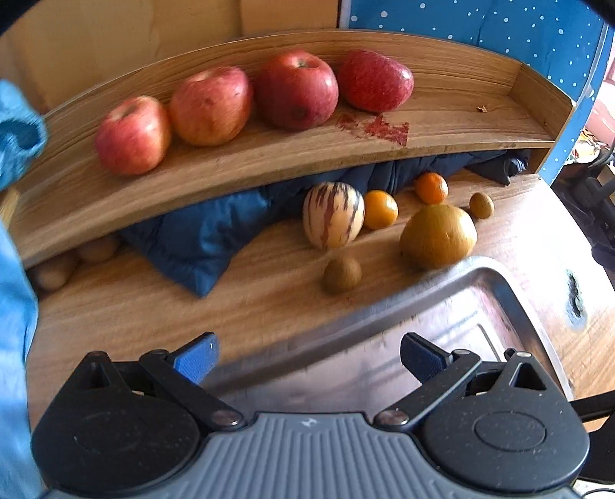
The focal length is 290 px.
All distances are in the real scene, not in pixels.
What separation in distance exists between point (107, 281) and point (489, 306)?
0.349 metres

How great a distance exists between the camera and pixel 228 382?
17.4cm

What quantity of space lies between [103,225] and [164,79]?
13.4 centimetres

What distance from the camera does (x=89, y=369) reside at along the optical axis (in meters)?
0.069

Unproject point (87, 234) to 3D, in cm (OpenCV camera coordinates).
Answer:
(-17.3, -2.4, 17.2)

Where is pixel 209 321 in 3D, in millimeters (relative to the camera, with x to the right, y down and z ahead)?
(-77, 43, 207)

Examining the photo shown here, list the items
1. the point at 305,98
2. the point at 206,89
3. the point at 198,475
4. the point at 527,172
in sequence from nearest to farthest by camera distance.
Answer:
the point at 198,475, the point at 206,89, the point at 305,98, the point at 527,172

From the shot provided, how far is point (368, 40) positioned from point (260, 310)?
268 millimetres

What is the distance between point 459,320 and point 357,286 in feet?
0.299

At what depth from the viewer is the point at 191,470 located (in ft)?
0.135

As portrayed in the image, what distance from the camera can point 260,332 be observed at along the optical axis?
20.4 cm

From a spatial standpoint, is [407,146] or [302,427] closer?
[302,427]

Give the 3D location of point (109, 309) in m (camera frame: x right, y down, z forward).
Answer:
(-0.177, 0.039, 0.205)

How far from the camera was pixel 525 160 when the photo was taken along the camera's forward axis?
28.5 centimetres

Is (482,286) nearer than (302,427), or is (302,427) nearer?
(302,427)

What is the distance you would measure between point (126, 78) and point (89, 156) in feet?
0.291

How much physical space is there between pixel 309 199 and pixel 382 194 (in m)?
0.067

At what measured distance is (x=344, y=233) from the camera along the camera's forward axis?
0.685 ft

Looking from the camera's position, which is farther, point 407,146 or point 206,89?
point 407,146

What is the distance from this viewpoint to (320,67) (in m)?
0.181

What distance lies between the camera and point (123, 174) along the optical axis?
0.175 metres

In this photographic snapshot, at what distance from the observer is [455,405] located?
0.196ft

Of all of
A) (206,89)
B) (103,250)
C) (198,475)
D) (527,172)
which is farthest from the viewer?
(527,172)
